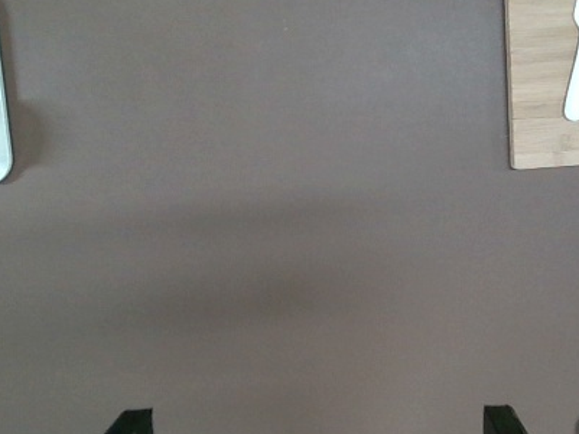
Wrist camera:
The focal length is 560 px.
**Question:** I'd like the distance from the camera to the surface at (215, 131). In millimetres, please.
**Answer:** 642 millimetres

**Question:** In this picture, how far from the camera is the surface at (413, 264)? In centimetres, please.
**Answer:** 63.7 centimetres

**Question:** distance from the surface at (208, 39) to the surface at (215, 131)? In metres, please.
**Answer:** 0.101 metres

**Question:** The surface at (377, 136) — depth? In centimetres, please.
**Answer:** 61.8 centimetres

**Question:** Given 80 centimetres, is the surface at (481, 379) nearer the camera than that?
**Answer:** yep

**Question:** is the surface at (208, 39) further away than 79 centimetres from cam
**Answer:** nope

